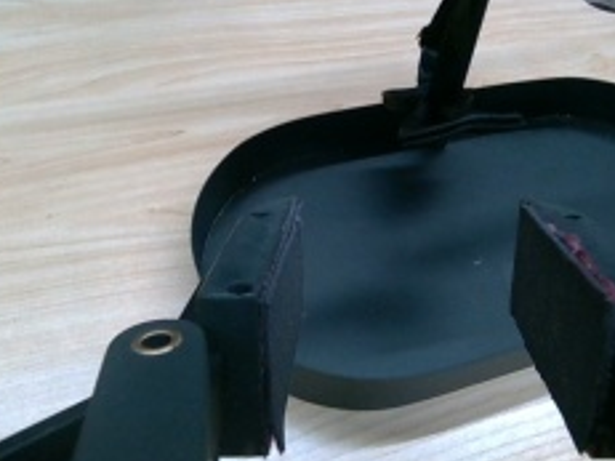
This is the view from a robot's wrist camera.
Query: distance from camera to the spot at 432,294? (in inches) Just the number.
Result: 10.6
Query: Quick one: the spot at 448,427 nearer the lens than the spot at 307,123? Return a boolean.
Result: True
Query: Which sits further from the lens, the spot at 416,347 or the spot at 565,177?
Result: spot at 565,177
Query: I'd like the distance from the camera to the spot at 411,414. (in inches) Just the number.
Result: 9.3
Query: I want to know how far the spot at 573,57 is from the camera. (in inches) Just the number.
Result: 16.1
